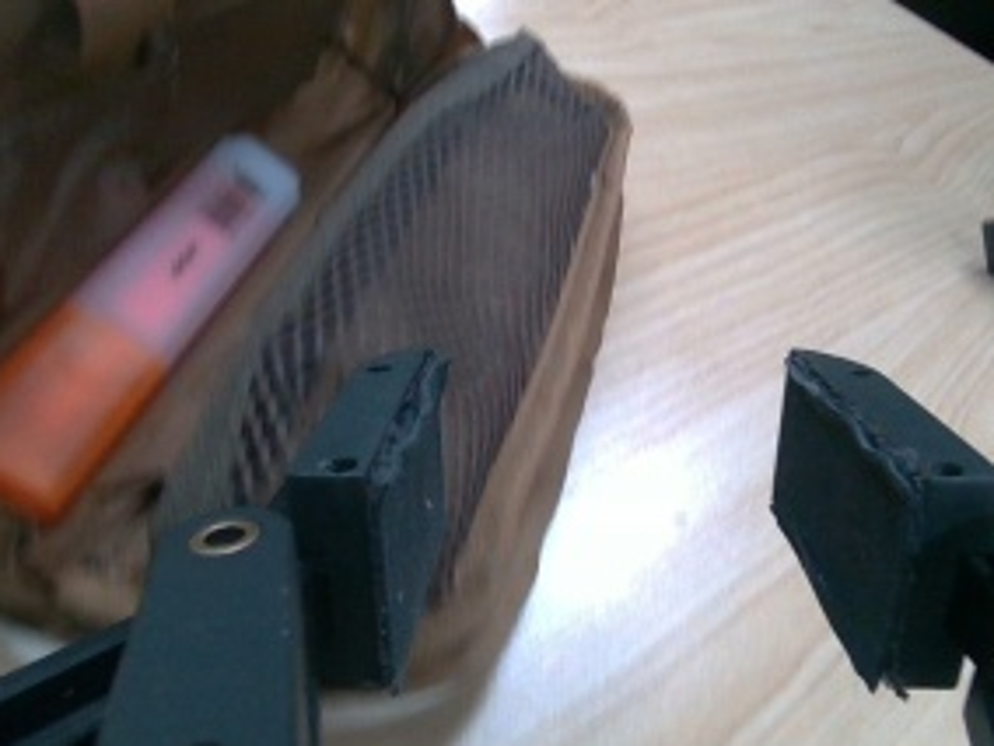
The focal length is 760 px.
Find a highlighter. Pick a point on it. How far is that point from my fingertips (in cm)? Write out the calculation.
Where the fingertips would meet: at (631, 434), depth ≈ 11.2 cm
Highlighter: at (120, 330), depth ≈ 17.2 cm
Forward = object depth - fingertip depth = 17.2 - 11.2 = 6.0 cm
Right of the fingertips ≈ -11.1 cm
Down from the fingertips ≈ -2.2 cm
Distance = √(forward² + right² + down²) = √(6.0² + (-11.1)² + (-2.2)²) = 12.8 cm
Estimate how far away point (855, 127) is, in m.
0.38
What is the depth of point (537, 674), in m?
0.17
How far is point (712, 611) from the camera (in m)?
0.18
